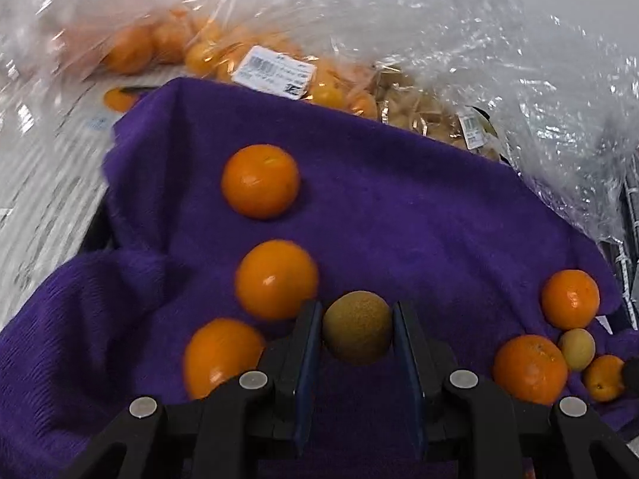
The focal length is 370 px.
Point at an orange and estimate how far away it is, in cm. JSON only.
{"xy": [277, 275], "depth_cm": 14.1}
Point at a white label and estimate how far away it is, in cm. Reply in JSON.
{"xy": [271, 72], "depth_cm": 26.4}
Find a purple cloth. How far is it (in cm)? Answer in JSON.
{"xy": [396, 214], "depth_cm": 23.6}
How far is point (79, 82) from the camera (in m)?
0.186
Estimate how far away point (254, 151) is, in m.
0.179
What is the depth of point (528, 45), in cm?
27.7
